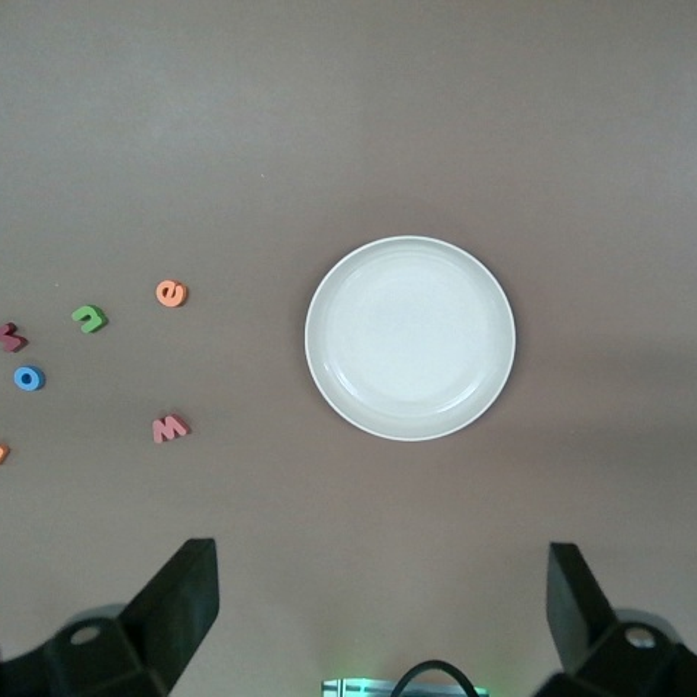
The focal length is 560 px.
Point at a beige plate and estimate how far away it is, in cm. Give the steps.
Location: (410, 339)
Endpoints: (305, 338), (516, 338)
Apparent size = 516 - 305 = 211 px
Real size ≈ 20.0 cm
Distance = focal length · real size / apparent size = 560 · 20.0 / 211 = 53.1 cm
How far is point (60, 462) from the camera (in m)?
0.594
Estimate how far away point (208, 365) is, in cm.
56.5
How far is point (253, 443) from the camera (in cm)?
58.5
